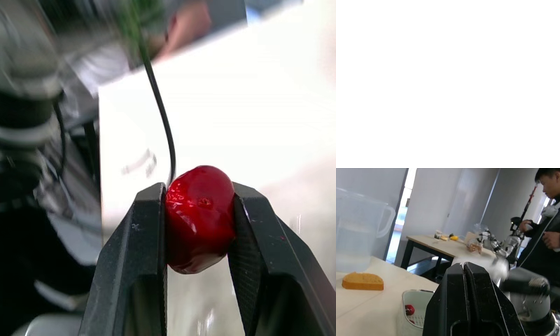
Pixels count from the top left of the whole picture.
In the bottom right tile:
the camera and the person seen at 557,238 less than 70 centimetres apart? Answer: Nope
